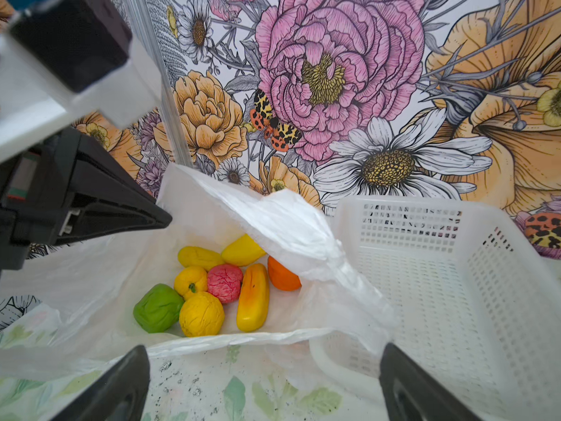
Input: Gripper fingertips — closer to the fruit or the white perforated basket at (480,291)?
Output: the fruit
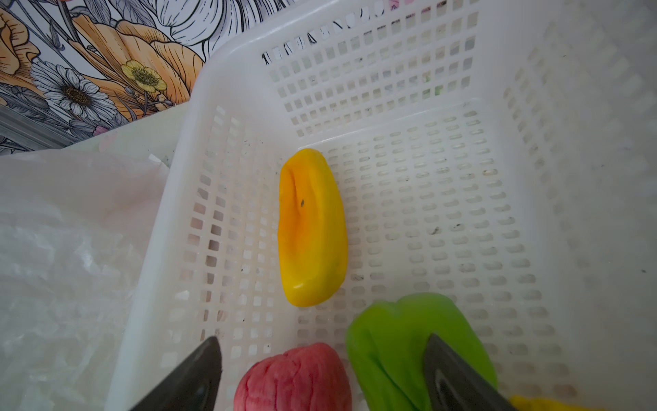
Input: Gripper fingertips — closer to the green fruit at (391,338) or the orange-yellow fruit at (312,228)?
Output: the green fruit
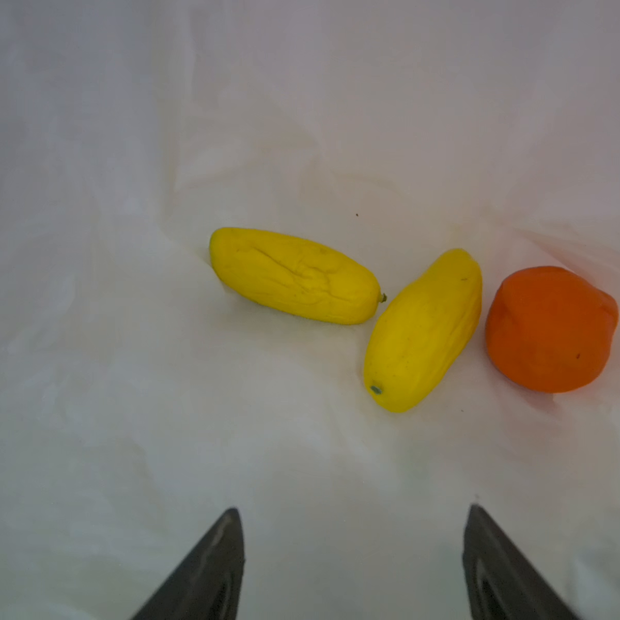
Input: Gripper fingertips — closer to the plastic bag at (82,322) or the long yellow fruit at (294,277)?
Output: the long yellow fruit
